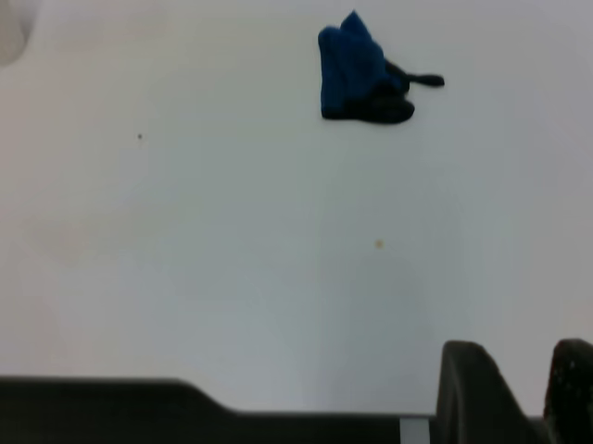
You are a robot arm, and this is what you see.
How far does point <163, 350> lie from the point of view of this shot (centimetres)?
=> 47.3cm
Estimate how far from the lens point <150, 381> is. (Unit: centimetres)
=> 46.1cm
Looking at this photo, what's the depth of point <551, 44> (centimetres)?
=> 62.7cm
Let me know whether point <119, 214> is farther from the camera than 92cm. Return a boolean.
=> False
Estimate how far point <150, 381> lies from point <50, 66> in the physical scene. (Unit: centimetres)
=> 37.7cm
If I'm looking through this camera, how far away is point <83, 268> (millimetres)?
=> 510mm
